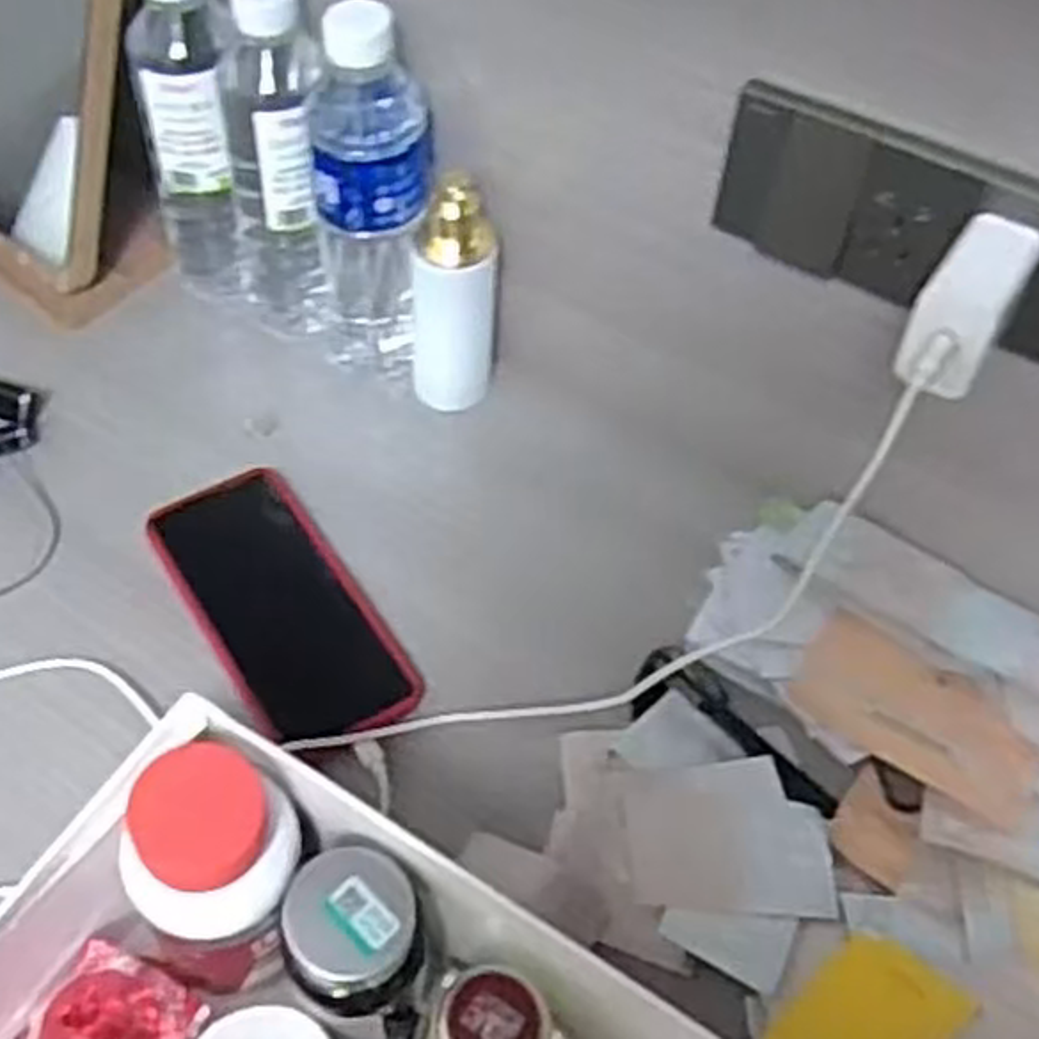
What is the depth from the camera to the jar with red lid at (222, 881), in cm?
49.5
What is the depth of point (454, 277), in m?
0.662
